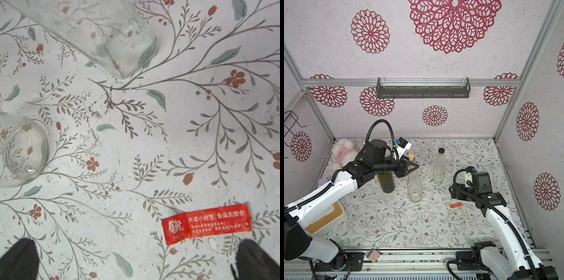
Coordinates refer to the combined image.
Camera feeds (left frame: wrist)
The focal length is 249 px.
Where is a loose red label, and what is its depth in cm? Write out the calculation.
Pixel: (208, 222)
Endpoints: (163, 231), (250, 216)
Size in pixels = sqrt((250 - 163)^2 + (231 - 216)^2) = 88 px
Real size ≈ 7.3 cm
Distance from the camera = focal length * real size / size in pixels = 249 * 7.3 / 88 = 20.7 cm
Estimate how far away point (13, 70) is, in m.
0.342
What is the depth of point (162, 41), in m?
0.263
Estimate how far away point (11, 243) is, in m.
0.296
